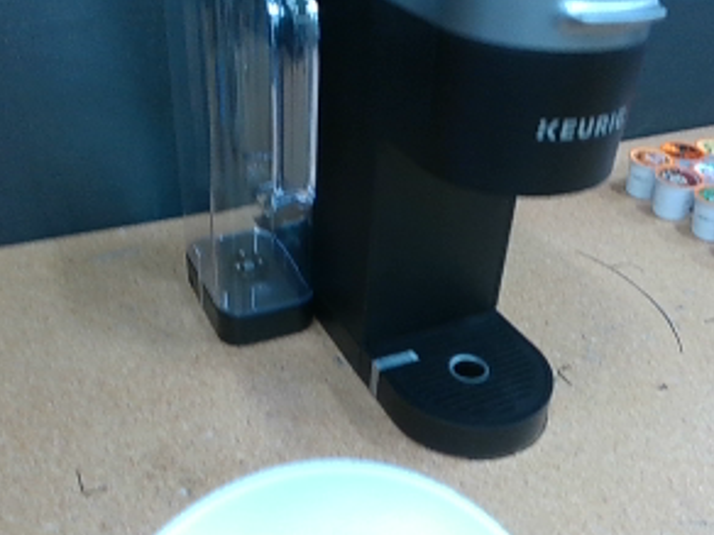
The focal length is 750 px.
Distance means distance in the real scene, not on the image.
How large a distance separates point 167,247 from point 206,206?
0.17 metres

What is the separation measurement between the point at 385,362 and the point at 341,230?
0.319 feet

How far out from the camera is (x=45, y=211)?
678mm

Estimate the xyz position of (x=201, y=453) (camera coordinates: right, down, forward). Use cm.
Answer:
(-9.9, 11.8, 48.4)

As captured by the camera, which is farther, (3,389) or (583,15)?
(3,389)

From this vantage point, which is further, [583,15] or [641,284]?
[641,284]

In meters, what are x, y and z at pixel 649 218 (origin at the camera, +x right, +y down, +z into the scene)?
(0.308, -0.052, 0.781)

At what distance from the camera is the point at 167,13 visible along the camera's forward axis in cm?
50.7

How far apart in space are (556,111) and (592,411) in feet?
0.86

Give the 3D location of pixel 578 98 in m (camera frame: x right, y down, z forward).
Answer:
(0.106, -0.081, 0.356)

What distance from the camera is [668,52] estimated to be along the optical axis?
891 mm

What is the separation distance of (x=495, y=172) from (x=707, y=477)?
0.881 feet

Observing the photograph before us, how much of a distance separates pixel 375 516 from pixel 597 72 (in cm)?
27.5

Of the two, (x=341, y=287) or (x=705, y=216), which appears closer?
(x=341, y=287)

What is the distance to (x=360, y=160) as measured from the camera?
1.551 ft

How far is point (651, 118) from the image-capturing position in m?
0.94

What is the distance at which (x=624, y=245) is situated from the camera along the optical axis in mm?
732

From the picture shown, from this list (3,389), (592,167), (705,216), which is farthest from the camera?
(705,216)

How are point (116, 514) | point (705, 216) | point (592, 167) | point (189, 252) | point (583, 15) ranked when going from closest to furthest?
point (583, 15) → point (592, 167) → point (116, 514) → point (189, 252) → point (705, 216)

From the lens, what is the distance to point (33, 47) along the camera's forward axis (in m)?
0.60

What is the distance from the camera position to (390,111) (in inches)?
16.73

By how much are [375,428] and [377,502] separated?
14.74 inches

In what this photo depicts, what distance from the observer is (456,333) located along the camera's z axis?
55.2 cm
